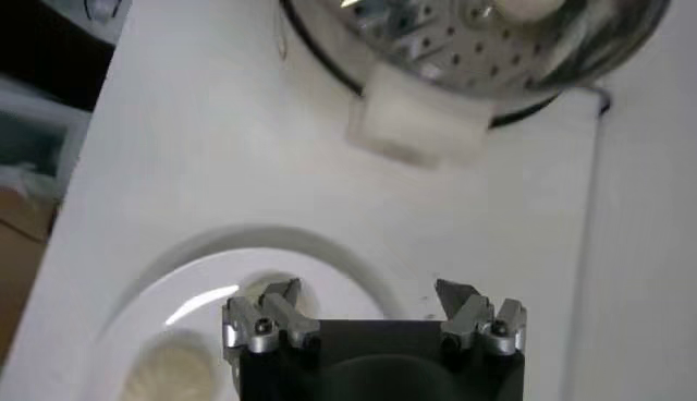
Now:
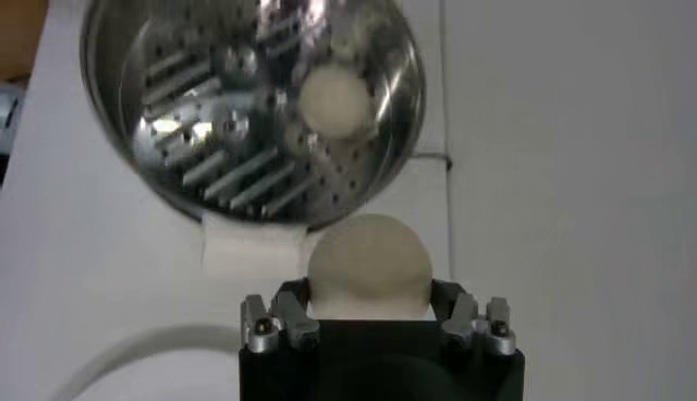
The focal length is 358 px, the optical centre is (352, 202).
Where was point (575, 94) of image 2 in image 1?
out of view
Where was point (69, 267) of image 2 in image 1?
[186, 115]
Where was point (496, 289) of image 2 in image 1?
[675, 228]
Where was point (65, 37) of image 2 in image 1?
out of view
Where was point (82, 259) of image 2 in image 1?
[199, 108]
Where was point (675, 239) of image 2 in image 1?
out of view
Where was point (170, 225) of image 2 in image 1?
[296, 84]
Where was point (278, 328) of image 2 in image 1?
on the gripper
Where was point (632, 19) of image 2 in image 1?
out of view
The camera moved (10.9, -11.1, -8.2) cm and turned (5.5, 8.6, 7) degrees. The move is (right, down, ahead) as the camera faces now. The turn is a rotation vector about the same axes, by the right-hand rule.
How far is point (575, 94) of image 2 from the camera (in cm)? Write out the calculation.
Match in image 1: out of view, so can't triangulate
Depth by eye ≈ 74.7 cm
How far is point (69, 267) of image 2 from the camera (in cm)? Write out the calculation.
Match in image 1: (186, 115)
Lens distortion: small
Corrected for the turn = (186, 115) rotated by (-5.5, -8.6, -7) degrees = (111, 170)
Disparity in y = 170 − 267 = -97 px
Pixels from centre = 170 − 202 = -32 px
Depth = (focal length × move down − pixels from centre × move ahead) ÷ disparity = (358 × (-11.1) − (-32) × (-8.2)) ÷ (-97) = (-3973.8 − 262.4) ÷ (-97) = -4236.2 ÷ (-97) = 43.7 cm
